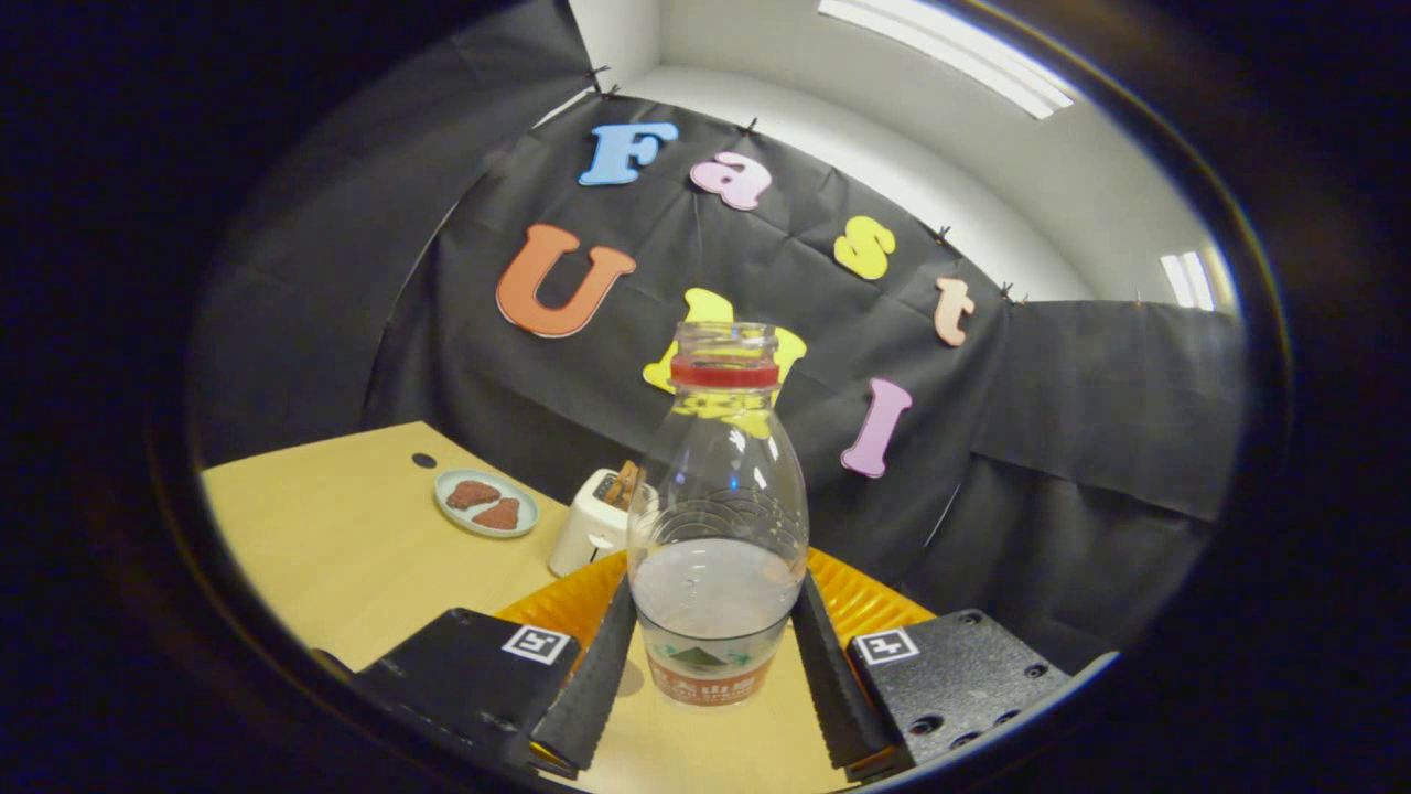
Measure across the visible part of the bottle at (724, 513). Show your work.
Physical size ~ 5.4 cm
Edge pixels: (628, 513), (806, 513)
Apparent size = 806 - 628 = 178 px
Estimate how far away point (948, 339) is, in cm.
100.9
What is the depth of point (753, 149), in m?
0.877
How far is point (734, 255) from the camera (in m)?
0.862
